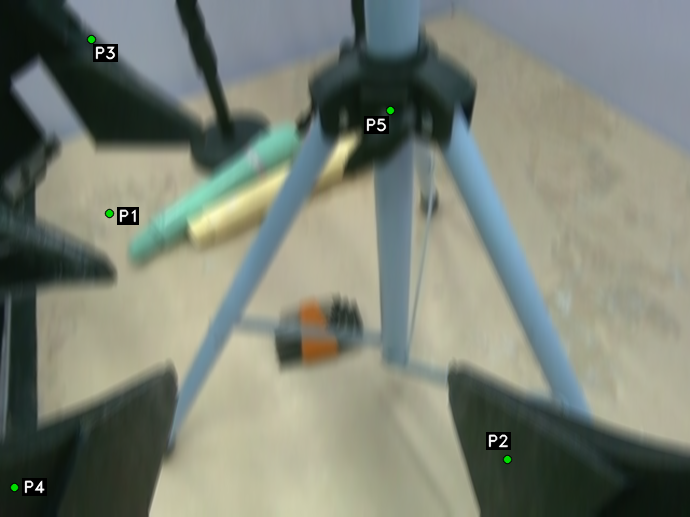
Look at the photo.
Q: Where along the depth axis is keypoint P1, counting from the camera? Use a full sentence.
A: Keypoint P1 is at a depth of 54.8 cm.
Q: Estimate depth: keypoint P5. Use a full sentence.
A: Measured from the camera, keypoint P5 is 16.9 cm away.
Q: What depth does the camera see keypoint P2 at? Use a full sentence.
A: The distance between the lens and keypoint P2 is 10.3 cm.
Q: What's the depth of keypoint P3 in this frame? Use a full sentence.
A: The z-distance from the camera to keypoint P3 is 22.5 cm.
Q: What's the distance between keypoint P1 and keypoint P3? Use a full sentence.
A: The distance from keypoint P1 to keypoint P3 is 36.4 cm.
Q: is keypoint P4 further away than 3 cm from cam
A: Yes
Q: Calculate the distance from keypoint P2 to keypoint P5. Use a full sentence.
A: Measured in 3D, the distance from keypoint P2 to keypoint P5 is 11.9 cm.
